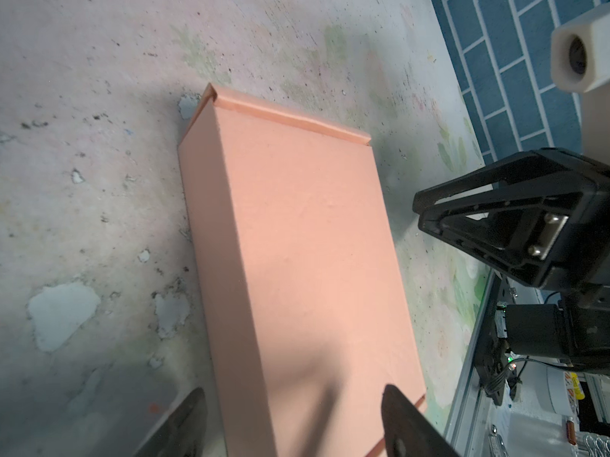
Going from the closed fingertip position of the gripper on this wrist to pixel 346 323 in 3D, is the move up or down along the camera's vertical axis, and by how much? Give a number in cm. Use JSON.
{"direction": "up", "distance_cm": 1.7}

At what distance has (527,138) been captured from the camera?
0.54 metres

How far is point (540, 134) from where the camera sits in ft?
1.73

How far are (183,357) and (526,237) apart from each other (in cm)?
20.7

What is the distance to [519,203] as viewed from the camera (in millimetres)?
160

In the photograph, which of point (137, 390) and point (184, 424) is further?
point (137, 390)

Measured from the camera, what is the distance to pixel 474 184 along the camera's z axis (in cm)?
19.7

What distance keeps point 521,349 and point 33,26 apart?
1.672 feet

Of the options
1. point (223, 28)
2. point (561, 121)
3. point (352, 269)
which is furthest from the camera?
point (561, 121)

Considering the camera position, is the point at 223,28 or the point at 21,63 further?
the point at 223,28

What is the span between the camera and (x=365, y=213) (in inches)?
5.76

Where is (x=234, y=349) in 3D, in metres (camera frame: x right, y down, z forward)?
(-0.027, 0.044, 0.095)

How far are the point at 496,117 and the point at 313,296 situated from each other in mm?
632

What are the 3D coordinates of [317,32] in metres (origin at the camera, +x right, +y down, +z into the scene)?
(0.009, -0.153, 0.229)

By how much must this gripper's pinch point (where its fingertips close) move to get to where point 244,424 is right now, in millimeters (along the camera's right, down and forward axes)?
(-18, 12, 2)

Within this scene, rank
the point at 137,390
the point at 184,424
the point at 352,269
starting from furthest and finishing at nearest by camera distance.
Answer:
the point at 352,269 > the point at 137,390 > the point at 184,424

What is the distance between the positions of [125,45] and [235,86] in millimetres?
55

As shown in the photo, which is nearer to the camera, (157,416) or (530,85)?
(157,416)

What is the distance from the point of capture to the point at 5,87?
89mm

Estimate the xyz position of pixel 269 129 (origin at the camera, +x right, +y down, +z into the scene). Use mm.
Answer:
(-16, -39, 114)

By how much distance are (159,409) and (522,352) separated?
43.8 cm

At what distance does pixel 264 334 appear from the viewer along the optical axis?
0.09m

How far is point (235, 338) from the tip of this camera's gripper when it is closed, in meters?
0.03

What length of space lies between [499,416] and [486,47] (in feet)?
1.92

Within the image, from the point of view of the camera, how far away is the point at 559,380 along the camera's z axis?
511 mm

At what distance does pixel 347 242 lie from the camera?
12.9cm

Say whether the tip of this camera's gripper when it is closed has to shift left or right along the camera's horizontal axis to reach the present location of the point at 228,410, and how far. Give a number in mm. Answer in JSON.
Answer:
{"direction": "left", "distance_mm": 27}
